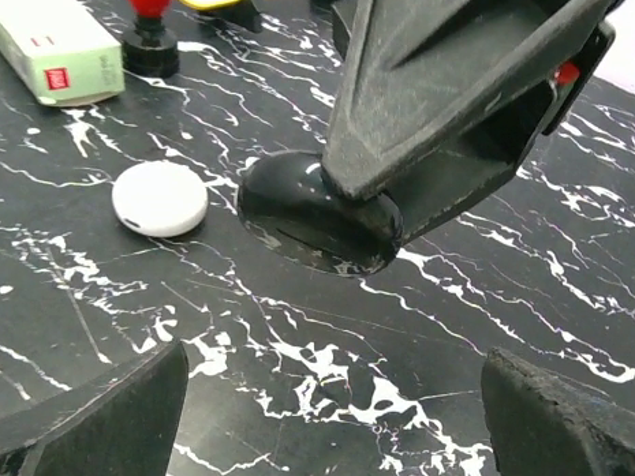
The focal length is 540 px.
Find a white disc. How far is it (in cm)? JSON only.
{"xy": [160, 198], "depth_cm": 28.7}
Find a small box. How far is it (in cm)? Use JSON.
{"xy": [66, 57], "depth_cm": 31.9}
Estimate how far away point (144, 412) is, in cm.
11.9
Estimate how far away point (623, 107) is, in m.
0.528
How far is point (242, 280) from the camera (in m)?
0.282
